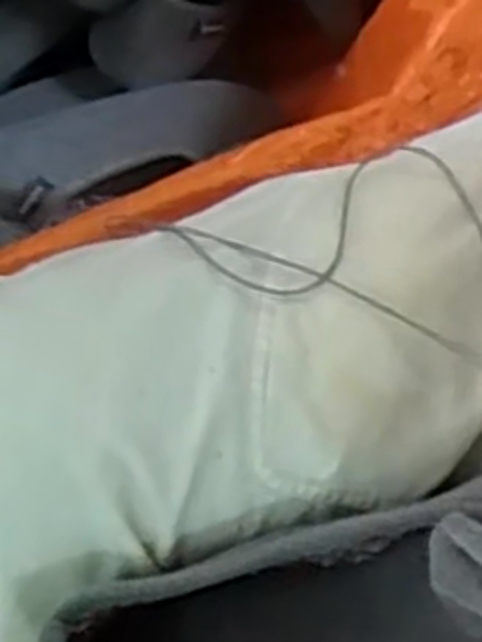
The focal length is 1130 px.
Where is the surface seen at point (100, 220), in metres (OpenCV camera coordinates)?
(-0.073, -0.052, 0.592)

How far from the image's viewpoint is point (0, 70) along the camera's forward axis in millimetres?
738

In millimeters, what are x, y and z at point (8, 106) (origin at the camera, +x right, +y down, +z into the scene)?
(-154, -142, 746)

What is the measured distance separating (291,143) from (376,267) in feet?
0.84

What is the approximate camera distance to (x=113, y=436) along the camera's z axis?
35.6 centimetres

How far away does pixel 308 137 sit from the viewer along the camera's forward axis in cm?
60.3

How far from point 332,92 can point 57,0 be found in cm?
19.2

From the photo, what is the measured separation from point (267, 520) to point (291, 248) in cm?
8.7

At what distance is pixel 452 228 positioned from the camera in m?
0.37

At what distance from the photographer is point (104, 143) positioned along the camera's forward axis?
2.279 feet

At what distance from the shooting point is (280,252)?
374mm

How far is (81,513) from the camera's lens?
35.9 centimetres

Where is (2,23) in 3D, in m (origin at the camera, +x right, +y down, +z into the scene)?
(-0.154, -0.191, 0.719)

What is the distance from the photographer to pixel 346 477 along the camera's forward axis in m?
0.36

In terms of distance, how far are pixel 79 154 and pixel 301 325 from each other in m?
0.36

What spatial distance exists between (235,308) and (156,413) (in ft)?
0.13

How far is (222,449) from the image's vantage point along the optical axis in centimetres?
35.8

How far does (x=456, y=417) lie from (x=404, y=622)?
6.6cm
